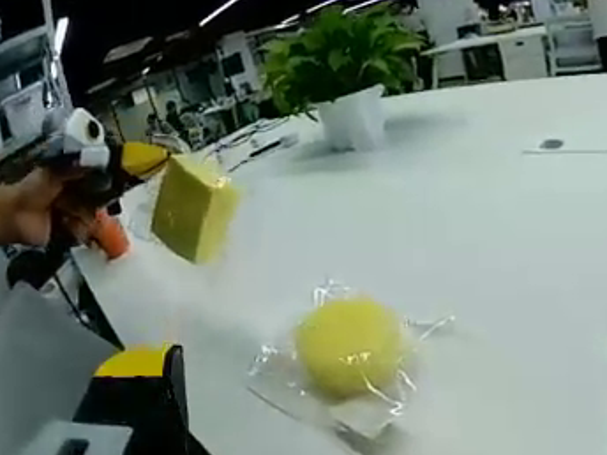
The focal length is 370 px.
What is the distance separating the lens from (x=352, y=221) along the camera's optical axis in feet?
1.72

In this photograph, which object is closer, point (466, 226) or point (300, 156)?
point (466, 226)

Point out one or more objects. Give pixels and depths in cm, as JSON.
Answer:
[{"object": "potted plant", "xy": [341, 69], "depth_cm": 71.8}]

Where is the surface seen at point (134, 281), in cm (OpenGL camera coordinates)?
(-31.8, -10.4, -63.7)

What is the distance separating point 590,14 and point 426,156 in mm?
2257

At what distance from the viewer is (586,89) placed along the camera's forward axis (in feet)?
2.14

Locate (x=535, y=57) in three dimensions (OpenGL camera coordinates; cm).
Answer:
(177.3, 134.7, -227.8)

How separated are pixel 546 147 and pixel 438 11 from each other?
517.2cm

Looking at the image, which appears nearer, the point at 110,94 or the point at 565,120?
the point at 565,120

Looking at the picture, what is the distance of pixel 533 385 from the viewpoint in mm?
197

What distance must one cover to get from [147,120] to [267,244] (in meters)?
6.09

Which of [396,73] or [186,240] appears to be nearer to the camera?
[186,240]

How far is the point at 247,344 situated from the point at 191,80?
6250 millimetres

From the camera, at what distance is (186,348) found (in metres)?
0.40

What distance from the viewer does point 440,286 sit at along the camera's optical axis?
33.0 centimetres

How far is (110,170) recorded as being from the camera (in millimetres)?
345

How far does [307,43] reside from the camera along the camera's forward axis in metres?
0.71

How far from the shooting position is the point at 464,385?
22.7 cm
